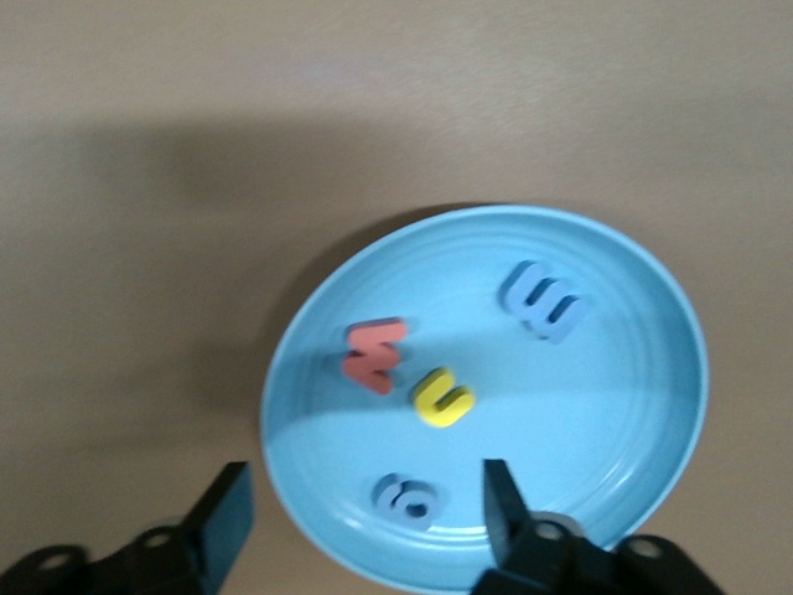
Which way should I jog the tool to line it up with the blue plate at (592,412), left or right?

right

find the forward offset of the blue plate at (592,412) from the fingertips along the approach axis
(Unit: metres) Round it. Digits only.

0.07

